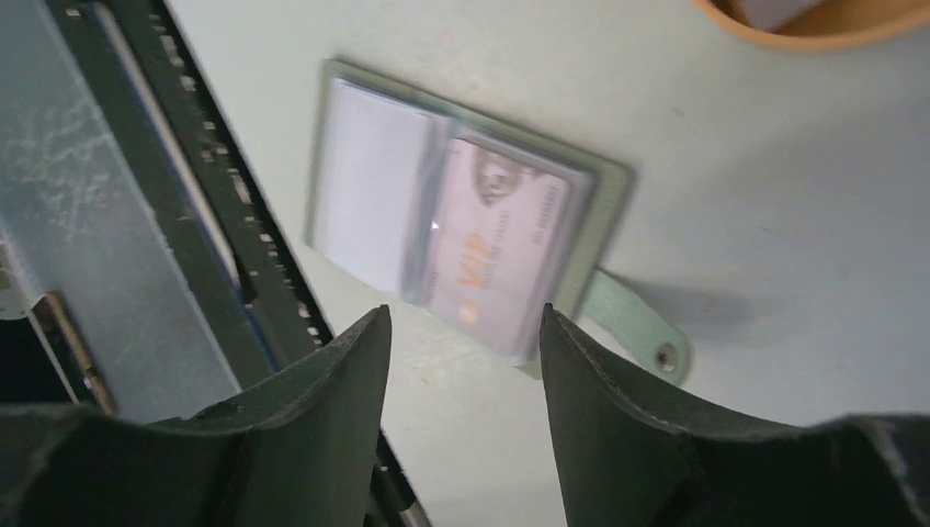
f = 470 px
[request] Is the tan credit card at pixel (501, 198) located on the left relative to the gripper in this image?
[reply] No
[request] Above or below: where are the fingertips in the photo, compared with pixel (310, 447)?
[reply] Above
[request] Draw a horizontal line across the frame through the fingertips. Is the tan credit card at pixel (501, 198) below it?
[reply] No
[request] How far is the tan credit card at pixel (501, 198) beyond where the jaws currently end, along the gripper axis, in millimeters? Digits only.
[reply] 61
